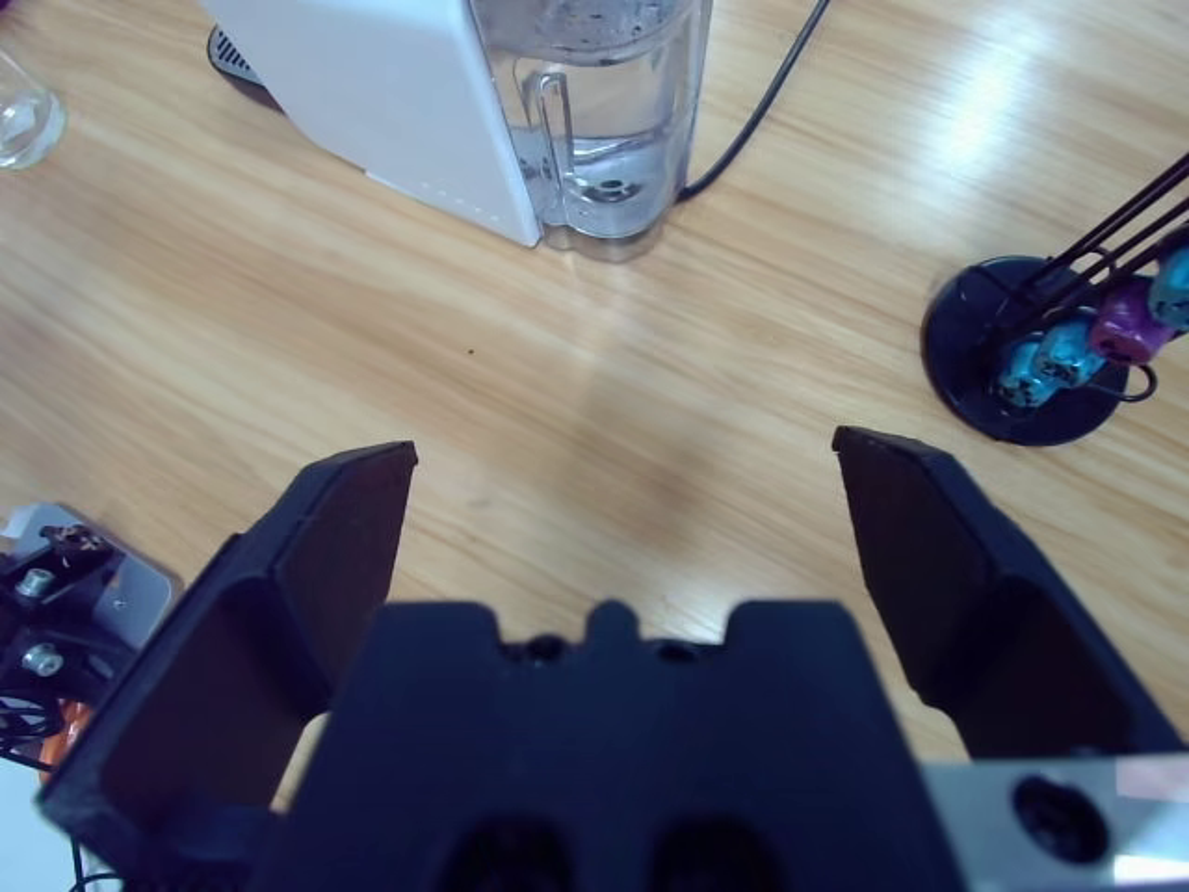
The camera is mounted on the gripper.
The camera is 12.1 in above the tabletop.
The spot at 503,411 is 0.0 in above the tabletop.
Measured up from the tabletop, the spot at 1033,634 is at 9.1 in.
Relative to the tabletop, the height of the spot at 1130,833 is 10.2 in.
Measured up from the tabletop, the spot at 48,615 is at 1.3 in.
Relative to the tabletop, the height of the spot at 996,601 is 9.1 in.
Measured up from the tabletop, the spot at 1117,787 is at 10.1 in.
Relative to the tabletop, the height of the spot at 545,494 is 0.0 in.
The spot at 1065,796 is 10.0 in above the tabletop.
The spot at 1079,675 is 9.4 in above the tabletop.
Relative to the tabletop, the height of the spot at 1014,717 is 9.0 in.
